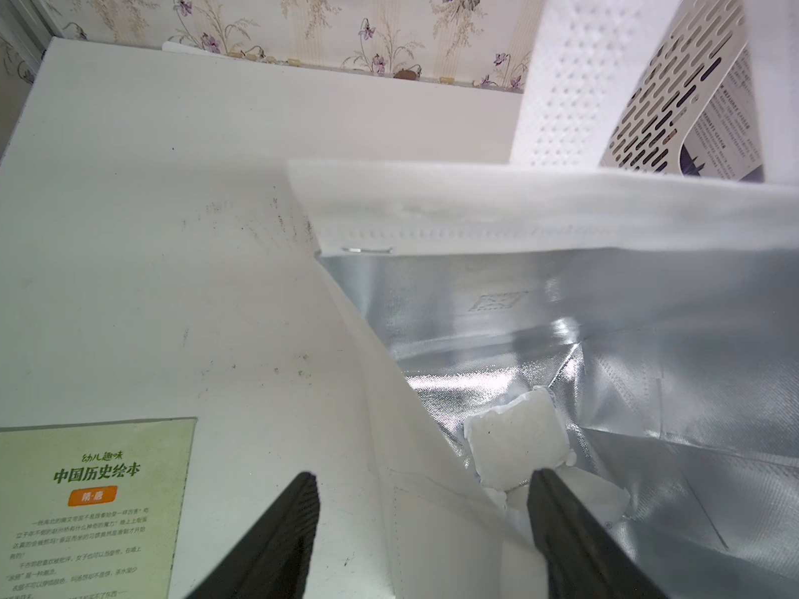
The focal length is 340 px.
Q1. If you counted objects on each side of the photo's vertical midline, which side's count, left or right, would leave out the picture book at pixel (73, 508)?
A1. right

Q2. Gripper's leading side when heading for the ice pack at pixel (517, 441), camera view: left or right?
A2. right

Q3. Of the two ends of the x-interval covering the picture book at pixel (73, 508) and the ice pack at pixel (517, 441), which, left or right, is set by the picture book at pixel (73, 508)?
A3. left

